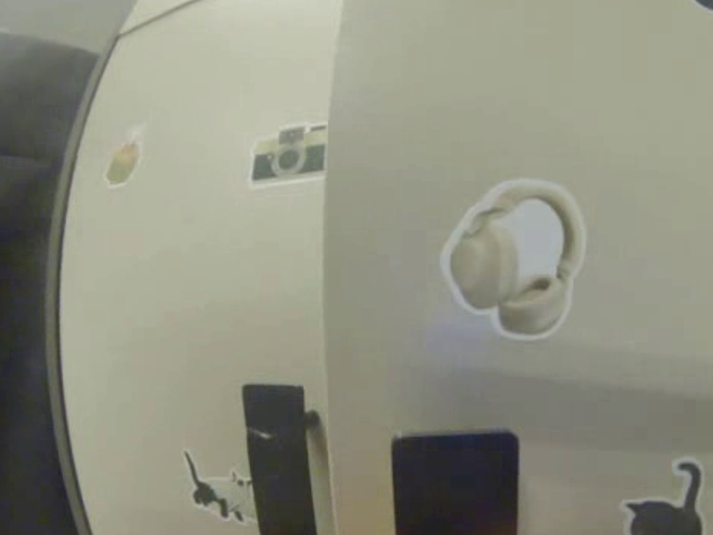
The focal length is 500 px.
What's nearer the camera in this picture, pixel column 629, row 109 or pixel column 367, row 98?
pixel column 629, row 109
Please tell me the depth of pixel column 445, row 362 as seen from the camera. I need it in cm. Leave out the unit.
15.1
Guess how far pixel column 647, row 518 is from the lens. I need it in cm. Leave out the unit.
12.5
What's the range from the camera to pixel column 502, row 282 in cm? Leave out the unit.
14.9
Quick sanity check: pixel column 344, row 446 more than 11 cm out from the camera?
yes
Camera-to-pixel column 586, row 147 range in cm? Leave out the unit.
14.8
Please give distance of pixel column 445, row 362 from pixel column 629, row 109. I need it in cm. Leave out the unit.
11.8
